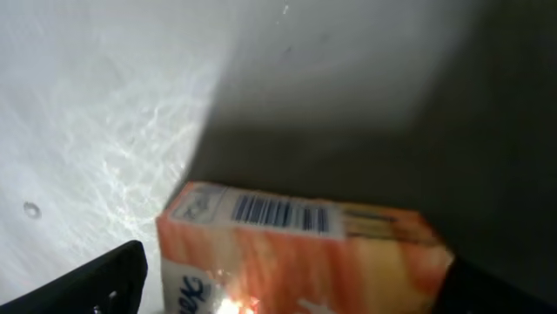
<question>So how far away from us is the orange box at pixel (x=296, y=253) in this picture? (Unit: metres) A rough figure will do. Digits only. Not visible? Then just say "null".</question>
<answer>0.07</answer>
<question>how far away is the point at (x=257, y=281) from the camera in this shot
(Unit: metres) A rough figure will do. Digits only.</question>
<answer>0.07</answer>
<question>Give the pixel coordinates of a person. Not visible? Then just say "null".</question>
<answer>null</answer>
